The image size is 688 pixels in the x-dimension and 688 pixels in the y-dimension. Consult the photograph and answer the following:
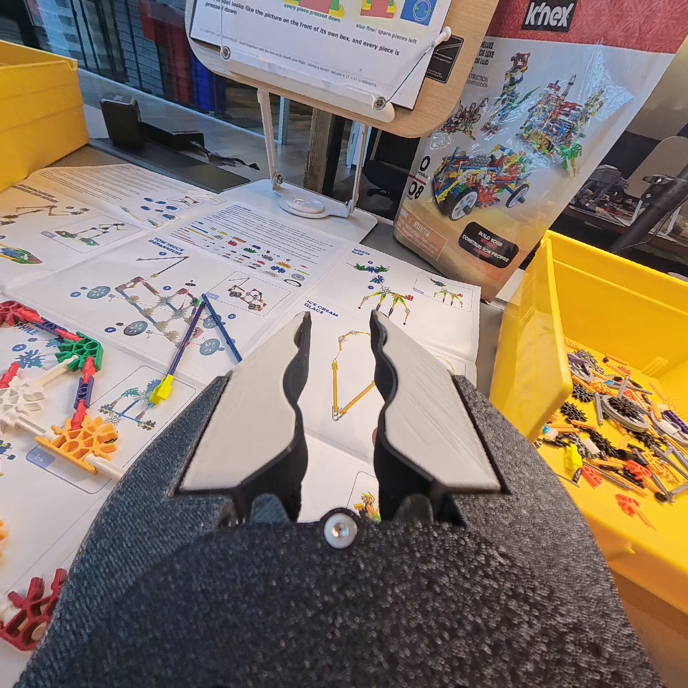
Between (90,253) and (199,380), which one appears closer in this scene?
(199,380)

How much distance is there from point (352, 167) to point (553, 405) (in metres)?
3.831

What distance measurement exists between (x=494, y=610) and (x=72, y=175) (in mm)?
561

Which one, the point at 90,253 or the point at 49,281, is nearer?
the point at 49,281

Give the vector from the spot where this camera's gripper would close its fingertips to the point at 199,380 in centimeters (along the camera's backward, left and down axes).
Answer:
(-5.3, 10.3, 4.1)

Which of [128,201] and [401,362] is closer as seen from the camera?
[401,362]

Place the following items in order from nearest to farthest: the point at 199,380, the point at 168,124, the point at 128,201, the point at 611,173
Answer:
1. the point at 199,380
2. the point at 128,201
3. the point at 168,124
4. the point at 611,173

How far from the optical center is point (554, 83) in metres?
0.285

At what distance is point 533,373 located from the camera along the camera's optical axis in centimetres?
17.0

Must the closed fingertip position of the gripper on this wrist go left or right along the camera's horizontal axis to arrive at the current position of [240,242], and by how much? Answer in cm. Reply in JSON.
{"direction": "left", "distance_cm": 12.6}

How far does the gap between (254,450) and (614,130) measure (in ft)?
1.264

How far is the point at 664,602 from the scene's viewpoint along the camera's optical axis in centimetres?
16.8

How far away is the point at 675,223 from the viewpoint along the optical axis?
129.5 centimetres

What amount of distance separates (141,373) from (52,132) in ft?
1.412

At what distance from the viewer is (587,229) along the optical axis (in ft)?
4.668

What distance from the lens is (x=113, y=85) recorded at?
377.4 cm

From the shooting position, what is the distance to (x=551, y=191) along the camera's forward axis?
300mm

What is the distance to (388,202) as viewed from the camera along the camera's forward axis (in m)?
2.253

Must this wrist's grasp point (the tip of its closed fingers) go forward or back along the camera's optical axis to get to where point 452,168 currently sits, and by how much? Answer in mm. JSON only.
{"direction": "forward", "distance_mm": 232}

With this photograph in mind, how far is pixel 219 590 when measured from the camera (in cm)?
4.4

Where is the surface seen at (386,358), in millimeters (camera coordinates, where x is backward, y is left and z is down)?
(-102, -15, 5)

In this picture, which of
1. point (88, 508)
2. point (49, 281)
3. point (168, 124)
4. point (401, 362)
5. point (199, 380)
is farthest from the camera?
point (168, 124)

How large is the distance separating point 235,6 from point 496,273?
1.423ft

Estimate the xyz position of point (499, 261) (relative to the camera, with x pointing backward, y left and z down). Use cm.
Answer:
(-35.8, -19.3, -10.2)

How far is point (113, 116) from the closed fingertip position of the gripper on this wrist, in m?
0.615

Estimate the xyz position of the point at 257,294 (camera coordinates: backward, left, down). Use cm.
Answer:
(-28.7, 8.6, -4.9)

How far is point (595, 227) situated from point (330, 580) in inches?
76.97
